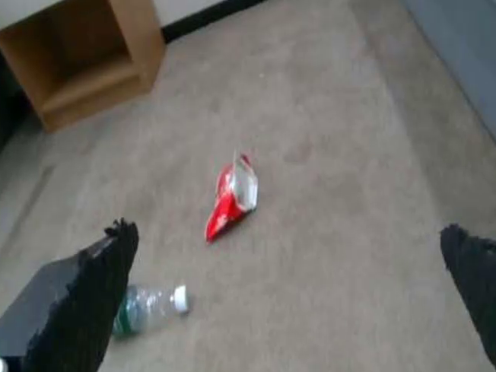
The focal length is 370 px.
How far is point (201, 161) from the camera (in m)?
0.87
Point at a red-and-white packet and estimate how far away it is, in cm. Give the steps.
Position in the image: (237, 185)
Edges: (216, 195), (256, 205)
Size in pixels = √((256 - 216)² + (205 - 195)²) = 41 px
Real size ≈ 7.9 cm
Distance from the camera = focal length · real size / size in pixels = 370 · 7.9 / 41 = 71.3 cm
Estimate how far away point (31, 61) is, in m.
1.23
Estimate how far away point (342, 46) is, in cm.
98.2
